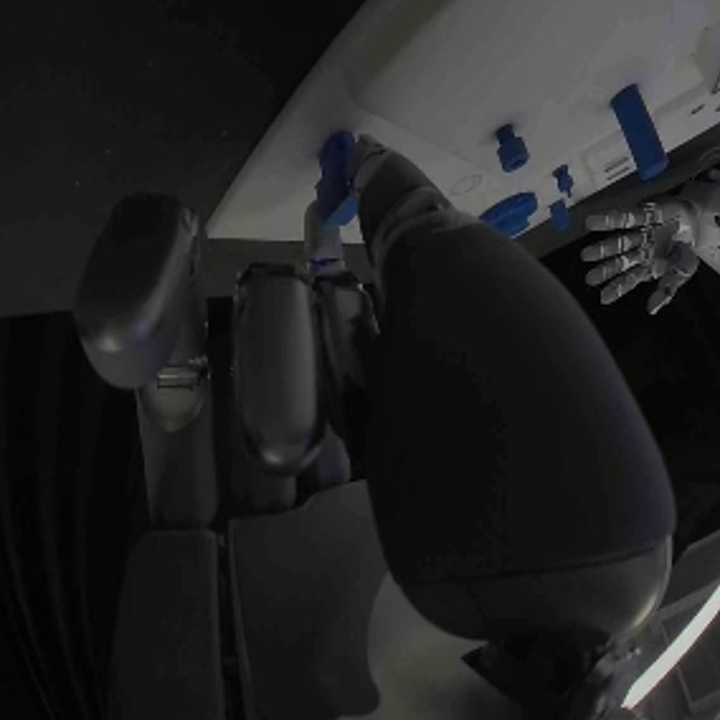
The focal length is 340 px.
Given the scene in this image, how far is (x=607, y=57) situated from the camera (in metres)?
0.086

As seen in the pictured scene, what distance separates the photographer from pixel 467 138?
0.125m

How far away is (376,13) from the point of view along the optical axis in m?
0.074

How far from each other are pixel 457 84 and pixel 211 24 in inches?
3.07

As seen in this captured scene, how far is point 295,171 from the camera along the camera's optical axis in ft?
0.456

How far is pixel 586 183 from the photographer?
0.286 m

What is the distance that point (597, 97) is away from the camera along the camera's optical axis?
4.46 inches

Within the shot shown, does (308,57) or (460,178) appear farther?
(460,178)

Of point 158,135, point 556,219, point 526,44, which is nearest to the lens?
point 526,44

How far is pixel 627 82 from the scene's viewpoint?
0.339ft

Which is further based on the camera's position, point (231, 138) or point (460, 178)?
point (460, 178)

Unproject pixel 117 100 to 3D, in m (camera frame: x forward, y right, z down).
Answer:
(0.080, -0.080, -0.060)

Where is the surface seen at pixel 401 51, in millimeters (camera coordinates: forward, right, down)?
(74, 10, -65)

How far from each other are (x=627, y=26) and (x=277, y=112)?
136 millimetres

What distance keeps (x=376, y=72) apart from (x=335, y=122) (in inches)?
1.52

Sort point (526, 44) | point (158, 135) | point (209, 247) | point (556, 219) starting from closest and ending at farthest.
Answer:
point (526, 44), point (158, 135), point (209, 247), point (556, 219)

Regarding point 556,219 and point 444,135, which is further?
point 556,219

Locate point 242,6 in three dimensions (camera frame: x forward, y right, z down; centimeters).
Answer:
(6.8, -3.5, -7.4)

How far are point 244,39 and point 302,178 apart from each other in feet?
0.230

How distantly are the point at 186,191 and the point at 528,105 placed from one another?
6.07 inches

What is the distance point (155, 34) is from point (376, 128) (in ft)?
0.288

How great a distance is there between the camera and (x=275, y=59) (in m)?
0.088

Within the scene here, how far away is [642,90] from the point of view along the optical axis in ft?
0.361
